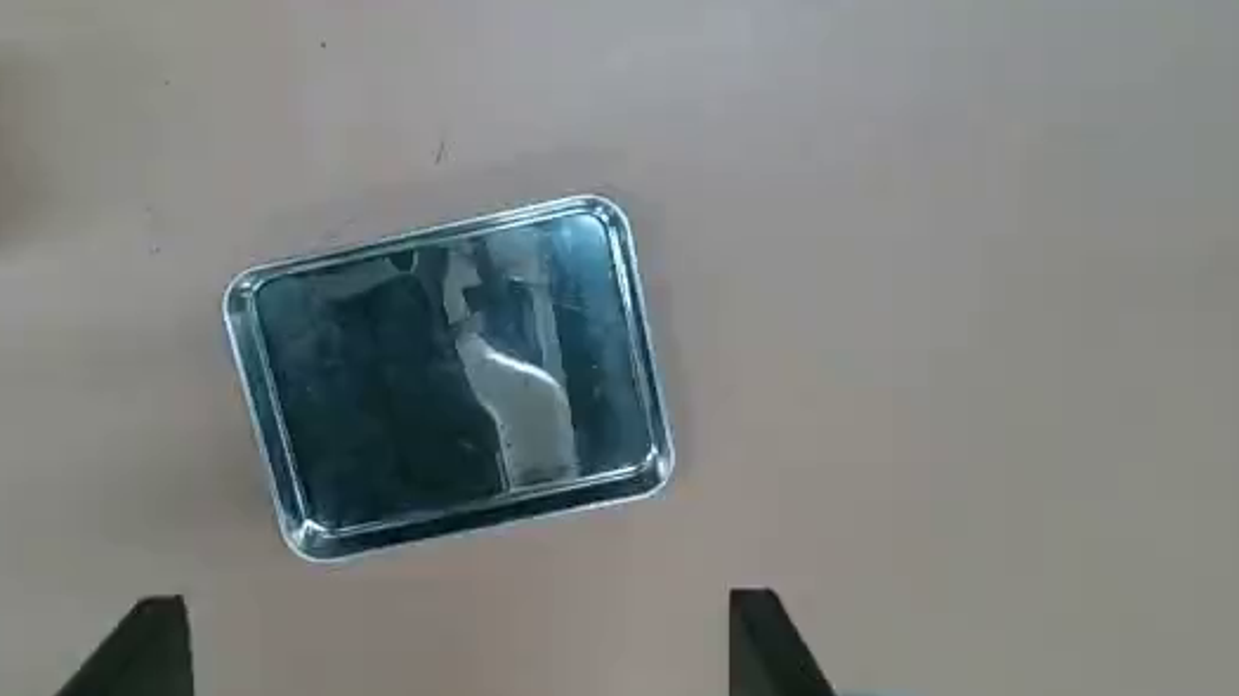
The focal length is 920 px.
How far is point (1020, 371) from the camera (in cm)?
60.7
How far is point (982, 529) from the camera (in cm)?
62.2
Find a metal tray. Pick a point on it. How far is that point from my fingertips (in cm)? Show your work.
Where the fingertips would meet: at (467, 598), depth ≈ 15.6 cm
Metal tray: at (449, 378), depth ≈ 60.1 cm
Forward = object depth - fingertip depth = 60.1 - 15.6 = 44.5 cm
Right of the fingertips ≈ -3.6 cm
Down from the fingertips ≈ 1.2 cm
Distance = √(forward² + right² + down²) = √(44.5² + (-3.6)² + 1.2²) = 44.7 cm
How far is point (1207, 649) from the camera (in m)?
0.63
